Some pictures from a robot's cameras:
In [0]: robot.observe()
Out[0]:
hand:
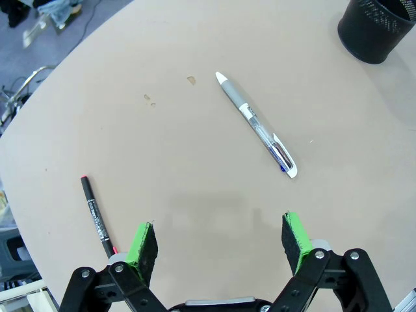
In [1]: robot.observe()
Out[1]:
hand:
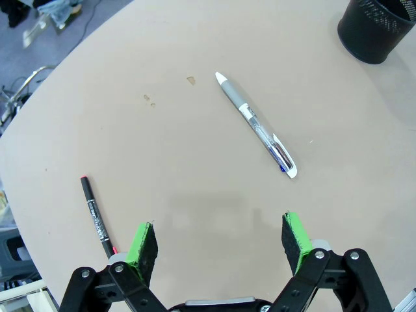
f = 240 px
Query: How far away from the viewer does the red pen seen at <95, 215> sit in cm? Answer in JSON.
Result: {"value_cm": 26.1}
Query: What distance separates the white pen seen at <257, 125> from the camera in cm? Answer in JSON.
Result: {"value_cm": 24.2}
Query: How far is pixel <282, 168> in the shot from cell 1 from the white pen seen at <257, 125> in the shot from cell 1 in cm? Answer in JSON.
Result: {"value_cm": 5.2}
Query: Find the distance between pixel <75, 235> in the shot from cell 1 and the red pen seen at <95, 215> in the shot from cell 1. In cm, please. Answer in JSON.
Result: {"value_cm": 5.6}
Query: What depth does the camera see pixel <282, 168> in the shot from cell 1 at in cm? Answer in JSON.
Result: {"value_cm": 23.7}
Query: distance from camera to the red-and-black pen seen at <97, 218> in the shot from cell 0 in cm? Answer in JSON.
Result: {"value_cm": 26.1}
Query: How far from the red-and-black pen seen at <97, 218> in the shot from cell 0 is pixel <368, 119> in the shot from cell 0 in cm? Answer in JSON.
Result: {"value_cm": 34.5}
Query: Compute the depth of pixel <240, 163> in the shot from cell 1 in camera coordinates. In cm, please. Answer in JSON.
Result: {"value_cm": 24.8}
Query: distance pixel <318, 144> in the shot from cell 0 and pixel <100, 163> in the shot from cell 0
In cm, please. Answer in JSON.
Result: {"value_cm": 25.9}
